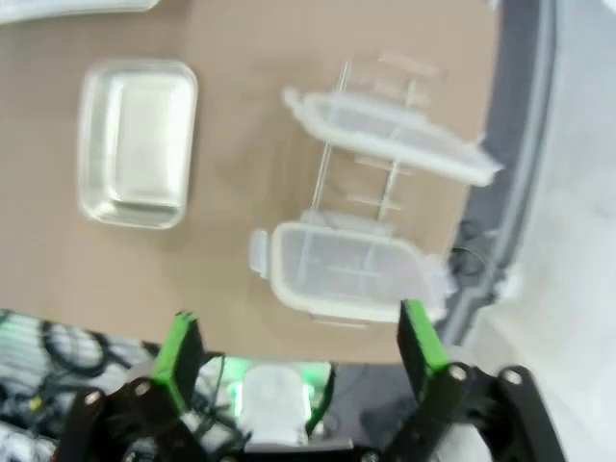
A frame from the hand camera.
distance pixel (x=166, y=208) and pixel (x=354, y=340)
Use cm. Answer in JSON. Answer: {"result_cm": 33.6}
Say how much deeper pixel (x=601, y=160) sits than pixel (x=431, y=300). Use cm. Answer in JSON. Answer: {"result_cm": 66.0}
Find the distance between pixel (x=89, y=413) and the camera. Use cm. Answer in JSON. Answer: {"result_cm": 7.5}
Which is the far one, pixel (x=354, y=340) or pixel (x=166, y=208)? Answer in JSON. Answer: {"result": "pixel (x=354, y=340)"}
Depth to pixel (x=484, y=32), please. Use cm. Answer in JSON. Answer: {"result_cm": 38.1}
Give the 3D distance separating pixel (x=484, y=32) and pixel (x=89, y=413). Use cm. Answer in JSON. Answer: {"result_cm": 54.4}
